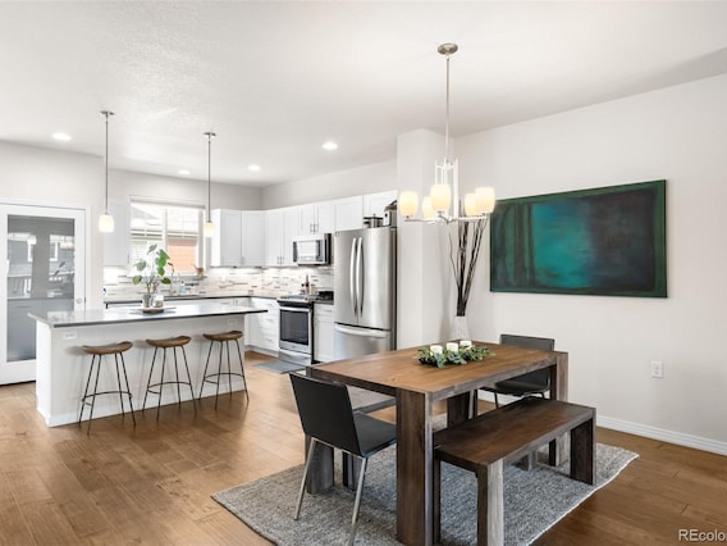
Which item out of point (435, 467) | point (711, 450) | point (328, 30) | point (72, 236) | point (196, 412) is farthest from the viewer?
point (72, 236)

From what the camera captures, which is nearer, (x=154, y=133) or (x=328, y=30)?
(x=328, y=30)

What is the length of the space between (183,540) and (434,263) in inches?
131

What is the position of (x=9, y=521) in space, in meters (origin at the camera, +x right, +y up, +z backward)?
(-1.88, -1.31, -2.44)

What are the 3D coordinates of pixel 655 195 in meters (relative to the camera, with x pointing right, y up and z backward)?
(2.26, 0.60, -3.70)

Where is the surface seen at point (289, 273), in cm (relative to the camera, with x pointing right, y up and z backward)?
(-119, -1, -753)

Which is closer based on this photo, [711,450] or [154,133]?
[711,450]

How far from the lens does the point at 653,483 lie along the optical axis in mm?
2980

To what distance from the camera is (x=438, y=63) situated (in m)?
3.19

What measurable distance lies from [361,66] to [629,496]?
3179 mm

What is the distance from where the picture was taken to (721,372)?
346 cm

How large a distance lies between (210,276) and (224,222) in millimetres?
976

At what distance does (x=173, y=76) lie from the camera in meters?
3.35

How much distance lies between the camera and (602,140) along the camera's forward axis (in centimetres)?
401

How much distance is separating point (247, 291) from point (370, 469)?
5374 mm

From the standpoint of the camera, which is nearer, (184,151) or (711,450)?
(711,450)

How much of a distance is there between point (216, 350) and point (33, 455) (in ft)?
6.41

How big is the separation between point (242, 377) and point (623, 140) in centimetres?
432

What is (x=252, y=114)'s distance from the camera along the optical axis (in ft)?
13.9

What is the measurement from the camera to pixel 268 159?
601 centimetres

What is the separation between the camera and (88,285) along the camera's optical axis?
18.5ft

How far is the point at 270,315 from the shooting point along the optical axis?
7.05 m

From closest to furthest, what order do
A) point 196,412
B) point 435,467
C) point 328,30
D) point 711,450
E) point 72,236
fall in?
1. point 435,467
2. point 328,30
3. point 711,450
4. point 196,412
5. point 72,236
